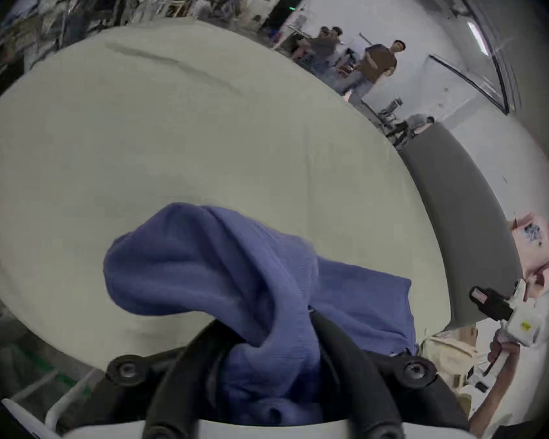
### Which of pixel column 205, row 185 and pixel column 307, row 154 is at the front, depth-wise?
pixel column 205, row 185

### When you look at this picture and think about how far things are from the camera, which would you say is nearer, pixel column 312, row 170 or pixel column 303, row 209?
pixel column 303, row 209

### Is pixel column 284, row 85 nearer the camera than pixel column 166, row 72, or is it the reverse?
pixel column 166, row 72

